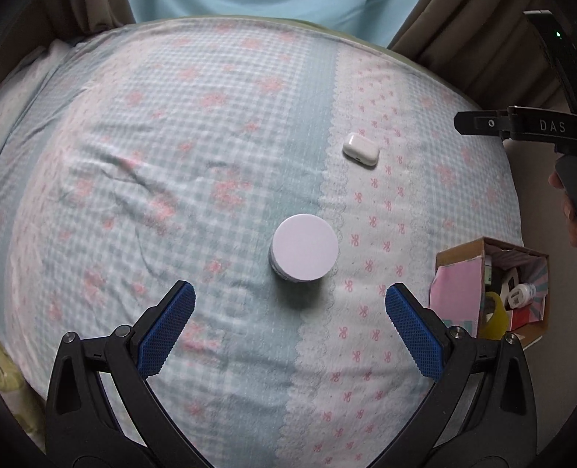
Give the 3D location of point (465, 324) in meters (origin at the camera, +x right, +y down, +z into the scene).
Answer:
(0.220, 0.119, 0.203)

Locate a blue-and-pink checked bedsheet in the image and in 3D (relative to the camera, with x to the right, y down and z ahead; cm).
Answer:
[203, 149], at (-12.1, -11.8, 28.9)

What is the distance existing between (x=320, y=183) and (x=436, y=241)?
0.210 metres

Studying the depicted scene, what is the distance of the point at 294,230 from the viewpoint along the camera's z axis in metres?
0.229

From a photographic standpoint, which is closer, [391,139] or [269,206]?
[269,206]

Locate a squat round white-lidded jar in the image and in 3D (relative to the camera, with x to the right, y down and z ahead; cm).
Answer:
(305, 248), at (1.7, 1.4, 22.6)

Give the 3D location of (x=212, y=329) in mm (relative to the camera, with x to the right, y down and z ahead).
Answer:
(-88, 112, 236)

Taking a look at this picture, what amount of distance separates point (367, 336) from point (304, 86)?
1.357ft

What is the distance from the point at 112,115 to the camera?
279mm

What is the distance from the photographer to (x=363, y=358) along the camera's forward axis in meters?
0.251

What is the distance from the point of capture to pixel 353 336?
25.8cm

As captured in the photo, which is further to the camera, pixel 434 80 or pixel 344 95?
pixel 434 80

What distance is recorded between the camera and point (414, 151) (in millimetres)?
342

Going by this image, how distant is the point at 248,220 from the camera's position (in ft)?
0.908

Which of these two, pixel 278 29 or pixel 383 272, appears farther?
pixel 278 29

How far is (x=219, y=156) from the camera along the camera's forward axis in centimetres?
29.0

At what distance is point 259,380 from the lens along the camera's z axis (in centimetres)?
22.8

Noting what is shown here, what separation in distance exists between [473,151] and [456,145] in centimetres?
7.1

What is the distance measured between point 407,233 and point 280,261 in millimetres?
201
